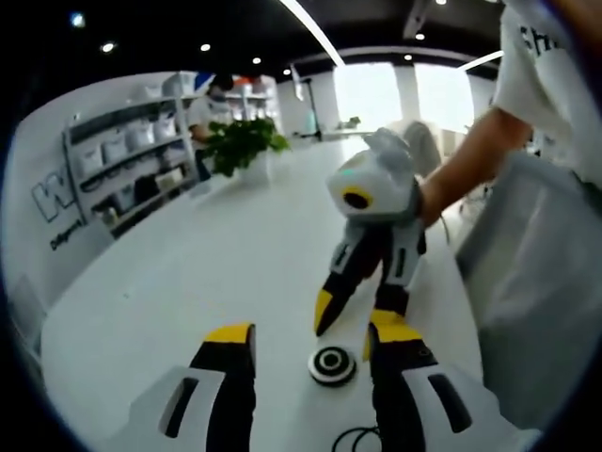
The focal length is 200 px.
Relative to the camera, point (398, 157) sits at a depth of 146 millimeters.
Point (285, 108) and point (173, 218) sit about 5018 millimeters from each other.
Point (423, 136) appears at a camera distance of 785 millimeters.
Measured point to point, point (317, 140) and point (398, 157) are 2017 millimeters apart.
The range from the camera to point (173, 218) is 653 millimeters.
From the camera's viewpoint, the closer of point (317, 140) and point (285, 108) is point (317, 140).
